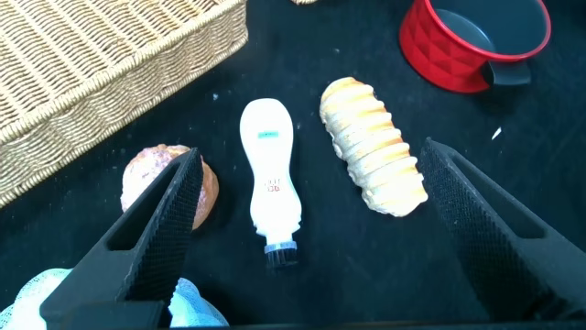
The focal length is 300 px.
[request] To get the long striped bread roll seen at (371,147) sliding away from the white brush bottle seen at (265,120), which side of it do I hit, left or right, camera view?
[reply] left
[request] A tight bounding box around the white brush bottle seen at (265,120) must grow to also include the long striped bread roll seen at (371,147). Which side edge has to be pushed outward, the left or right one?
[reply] right
